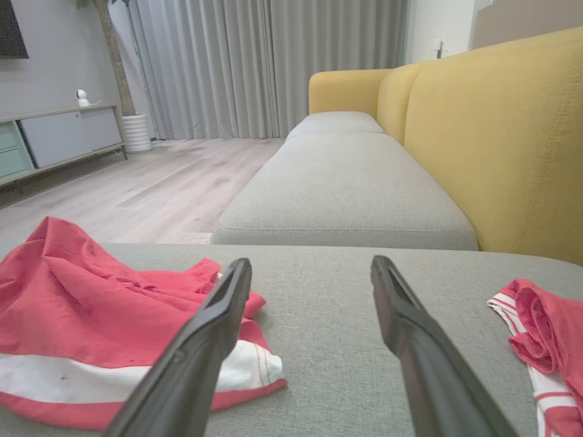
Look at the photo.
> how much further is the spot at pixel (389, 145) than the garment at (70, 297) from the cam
about 91.6 centimetres
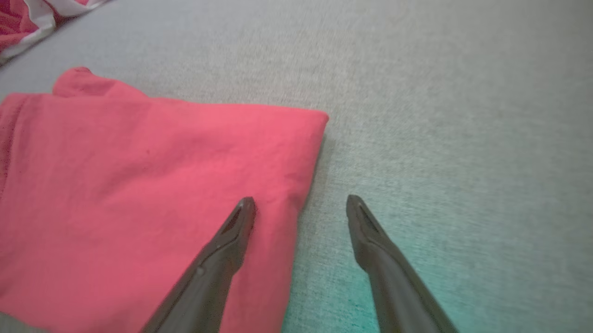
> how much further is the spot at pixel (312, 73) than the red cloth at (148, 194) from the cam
about 5.0 centimetres
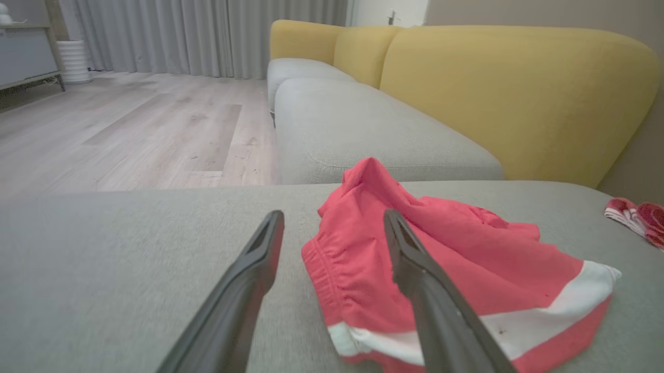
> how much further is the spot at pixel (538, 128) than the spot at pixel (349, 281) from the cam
about 47.7 centimetres
